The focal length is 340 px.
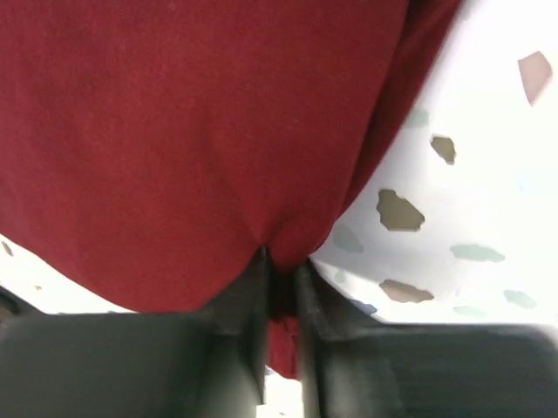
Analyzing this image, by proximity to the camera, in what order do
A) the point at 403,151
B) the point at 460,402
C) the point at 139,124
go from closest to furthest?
the point at 460,402 → the point at 403,151 → the point at 139,124

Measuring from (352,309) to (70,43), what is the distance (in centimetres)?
14.7

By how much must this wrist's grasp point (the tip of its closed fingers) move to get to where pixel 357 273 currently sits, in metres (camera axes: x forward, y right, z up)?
(-0.001, 0.032, -0.008)

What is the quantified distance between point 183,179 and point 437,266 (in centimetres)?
10.8

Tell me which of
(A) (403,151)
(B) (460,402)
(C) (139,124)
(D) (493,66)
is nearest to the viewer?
(B) (460,402)

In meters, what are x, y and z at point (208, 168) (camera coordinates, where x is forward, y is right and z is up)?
(0.138, -0.031, 0.018)

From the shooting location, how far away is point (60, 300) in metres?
0.321

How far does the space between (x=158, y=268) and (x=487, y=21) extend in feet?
0.578

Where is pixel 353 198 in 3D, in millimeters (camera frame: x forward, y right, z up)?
(125, 24, 6)

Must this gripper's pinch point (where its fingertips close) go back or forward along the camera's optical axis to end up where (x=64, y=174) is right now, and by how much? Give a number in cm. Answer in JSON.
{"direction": "forward", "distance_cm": 3.2}

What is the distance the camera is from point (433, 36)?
90 millimetres

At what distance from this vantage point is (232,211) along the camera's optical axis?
144mm

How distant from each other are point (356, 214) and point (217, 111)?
65mm

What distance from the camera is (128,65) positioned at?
0.422 feet

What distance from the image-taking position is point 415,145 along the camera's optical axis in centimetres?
11.0

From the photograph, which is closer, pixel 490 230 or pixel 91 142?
pixel 490 230

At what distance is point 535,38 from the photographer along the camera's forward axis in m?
0.084

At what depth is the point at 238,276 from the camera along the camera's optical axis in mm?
107

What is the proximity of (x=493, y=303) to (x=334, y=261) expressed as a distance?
0.205ft

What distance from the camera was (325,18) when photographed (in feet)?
0.315

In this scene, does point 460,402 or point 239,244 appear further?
point 239,244

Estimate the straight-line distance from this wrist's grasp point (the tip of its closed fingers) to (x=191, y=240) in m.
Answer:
0.047

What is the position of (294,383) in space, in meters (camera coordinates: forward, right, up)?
(0.218, 0.005, -0.108)

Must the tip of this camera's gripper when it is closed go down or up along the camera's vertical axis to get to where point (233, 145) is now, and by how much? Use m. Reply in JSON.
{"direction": "up", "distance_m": 0.043}

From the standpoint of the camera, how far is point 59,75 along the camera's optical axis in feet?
0.480

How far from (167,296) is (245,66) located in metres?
0.138

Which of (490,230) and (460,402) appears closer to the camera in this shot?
(460,402)
